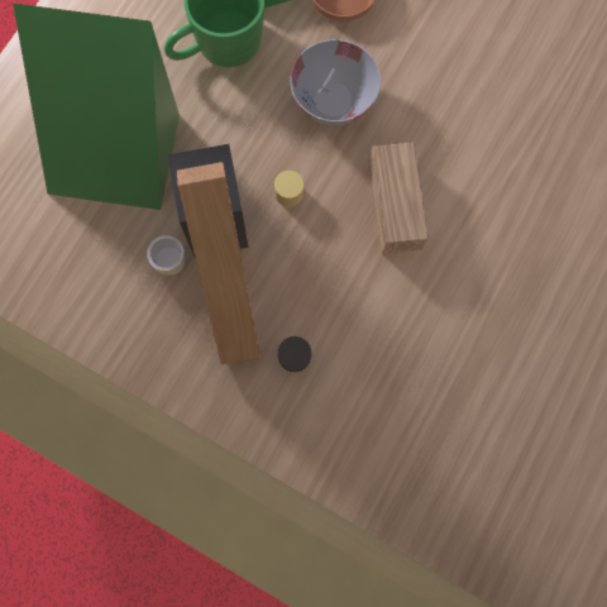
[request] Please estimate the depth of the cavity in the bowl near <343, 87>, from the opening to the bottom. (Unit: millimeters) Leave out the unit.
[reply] 42
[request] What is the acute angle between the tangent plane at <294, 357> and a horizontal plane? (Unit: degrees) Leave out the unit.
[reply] 0
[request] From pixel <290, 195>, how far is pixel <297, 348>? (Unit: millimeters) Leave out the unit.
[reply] 162
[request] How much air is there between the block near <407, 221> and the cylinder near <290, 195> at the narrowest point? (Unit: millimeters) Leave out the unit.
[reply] 76
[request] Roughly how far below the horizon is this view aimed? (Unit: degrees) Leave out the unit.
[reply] 77
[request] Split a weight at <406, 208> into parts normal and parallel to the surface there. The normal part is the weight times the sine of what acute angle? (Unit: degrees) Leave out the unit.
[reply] 90
